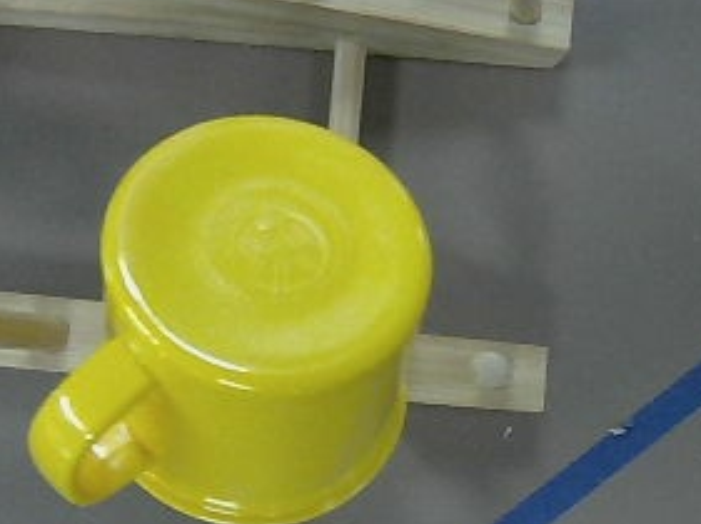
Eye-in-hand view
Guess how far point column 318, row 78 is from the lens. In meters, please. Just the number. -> 0.356
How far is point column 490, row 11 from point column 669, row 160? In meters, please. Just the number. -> 0.070
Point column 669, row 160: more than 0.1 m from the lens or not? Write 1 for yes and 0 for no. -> 1
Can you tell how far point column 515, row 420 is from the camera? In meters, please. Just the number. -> 0.343
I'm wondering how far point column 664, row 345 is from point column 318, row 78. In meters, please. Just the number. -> 0.131
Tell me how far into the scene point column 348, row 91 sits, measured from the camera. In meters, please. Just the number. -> 0.342
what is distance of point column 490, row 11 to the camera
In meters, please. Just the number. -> 0.328
